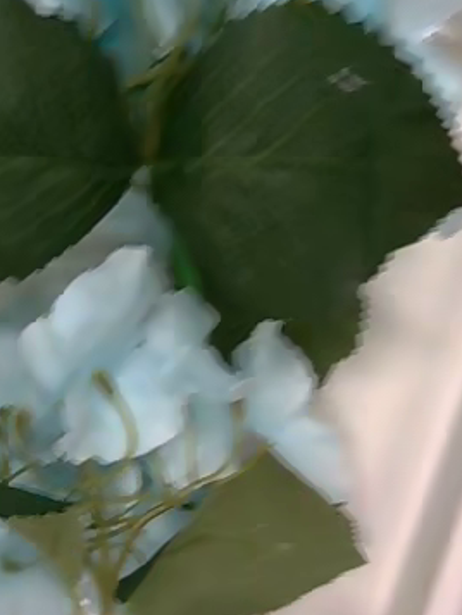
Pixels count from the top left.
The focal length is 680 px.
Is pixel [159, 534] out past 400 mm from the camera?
no
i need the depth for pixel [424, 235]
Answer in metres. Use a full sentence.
Pixel [424, 235] is at a depth of 0.215 m.
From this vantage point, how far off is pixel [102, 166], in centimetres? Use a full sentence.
Pixel [102, 166] appears at a camera distance of 18.9 cm.
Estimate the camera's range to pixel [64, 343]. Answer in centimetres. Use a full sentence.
Pixel [64, 343] is at a depth of 19.1 cm.
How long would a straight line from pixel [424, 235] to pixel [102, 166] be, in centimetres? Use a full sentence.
The distance separating pixel [424, 235] and pixel [102, 166] is roughly 10.3 cm.
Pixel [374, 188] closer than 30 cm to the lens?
yes
